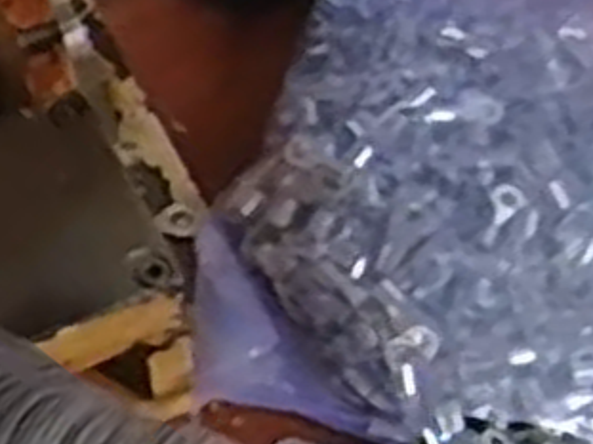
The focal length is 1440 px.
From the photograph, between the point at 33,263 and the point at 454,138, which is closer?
the point at 33,263

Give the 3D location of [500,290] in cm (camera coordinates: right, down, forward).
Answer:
(6.7, 2.3, 48.9)

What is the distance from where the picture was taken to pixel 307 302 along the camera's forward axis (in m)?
0.492

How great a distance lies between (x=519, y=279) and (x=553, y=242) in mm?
19

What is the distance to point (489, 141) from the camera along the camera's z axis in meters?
0.519

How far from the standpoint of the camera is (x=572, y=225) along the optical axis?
19.83 inches

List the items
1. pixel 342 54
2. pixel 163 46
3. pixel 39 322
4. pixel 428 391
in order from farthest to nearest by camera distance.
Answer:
pixel 163 46 > pixel 342 54 > pixel 428 391 > pixel 39 322

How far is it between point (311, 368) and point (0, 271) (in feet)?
0.401

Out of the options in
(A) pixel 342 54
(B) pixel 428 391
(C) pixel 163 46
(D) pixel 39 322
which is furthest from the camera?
(C) pixel 163 46

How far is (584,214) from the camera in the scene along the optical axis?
0.507 metres

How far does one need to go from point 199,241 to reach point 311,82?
0.239 ft

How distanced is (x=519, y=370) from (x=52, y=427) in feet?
0.696

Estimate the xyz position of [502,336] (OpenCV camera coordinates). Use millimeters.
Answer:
(67, 38, 486)

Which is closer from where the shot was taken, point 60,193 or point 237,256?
point 60,193

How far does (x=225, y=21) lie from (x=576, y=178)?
0.170 meters

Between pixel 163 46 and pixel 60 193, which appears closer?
pixel 60 193

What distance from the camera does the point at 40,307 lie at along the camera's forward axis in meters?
0.425

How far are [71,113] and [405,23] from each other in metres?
0.149

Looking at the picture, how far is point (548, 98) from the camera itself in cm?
54.6

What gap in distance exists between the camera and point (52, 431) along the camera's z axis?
310 mm

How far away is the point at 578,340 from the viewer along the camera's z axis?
1.599 ft

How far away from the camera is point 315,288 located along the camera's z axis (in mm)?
492

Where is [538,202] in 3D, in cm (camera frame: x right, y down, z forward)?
(8.1, -0.6, 50.1)
